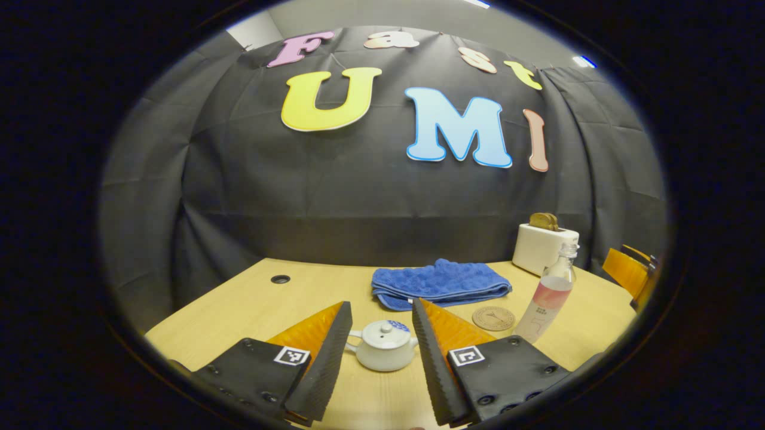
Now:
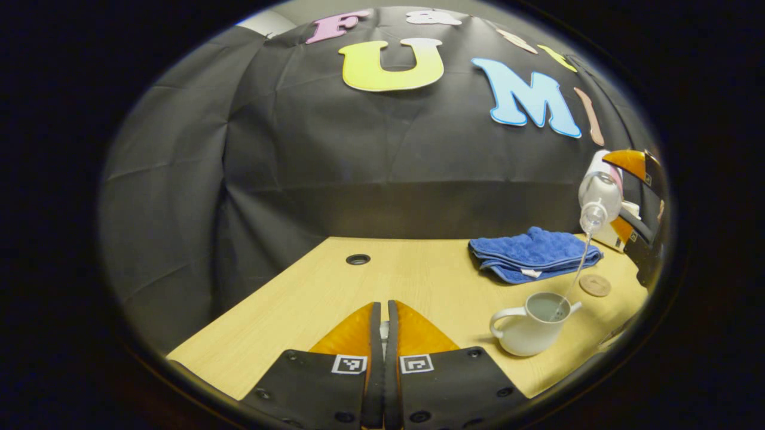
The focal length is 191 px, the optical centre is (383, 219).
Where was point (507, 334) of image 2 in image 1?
[358, 351]
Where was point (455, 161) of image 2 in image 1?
[366, 198]
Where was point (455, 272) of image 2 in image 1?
[352, 296]
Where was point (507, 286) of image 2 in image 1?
[392, 312]
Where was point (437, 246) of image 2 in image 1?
[348, 272]
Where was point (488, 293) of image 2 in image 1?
[371, 316]
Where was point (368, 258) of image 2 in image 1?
[289, 279]
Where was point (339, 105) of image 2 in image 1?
[275, 140]
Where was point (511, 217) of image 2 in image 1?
[421, 248]
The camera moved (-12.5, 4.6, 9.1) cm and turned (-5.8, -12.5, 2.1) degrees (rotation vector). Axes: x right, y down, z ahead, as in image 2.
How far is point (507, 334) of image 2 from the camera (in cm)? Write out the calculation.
In image 1: (358, 351)
Lens distortion: too large to triangulate
Estimated depth: about 14.7 cm
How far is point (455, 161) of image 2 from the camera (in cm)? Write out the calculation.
In image 1: (366, 198)
Lens distortion: too large to triangulate
Estimated depth: about 46.5 cm
